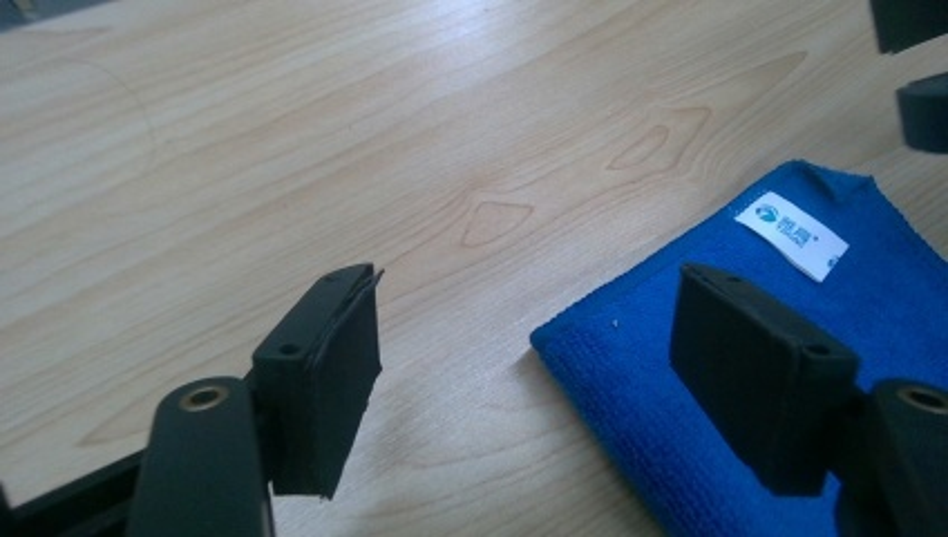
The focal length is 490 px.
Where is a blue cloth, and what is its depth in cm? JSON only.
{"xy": [877, 305], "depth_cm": 16.7}
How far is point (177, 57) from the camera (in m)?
0.203
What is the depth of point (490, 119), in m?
0.200
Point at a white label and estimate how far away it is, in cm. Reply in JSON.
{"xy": [788, 229], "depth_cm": 17.3}
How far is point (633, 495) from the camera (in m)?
0.140
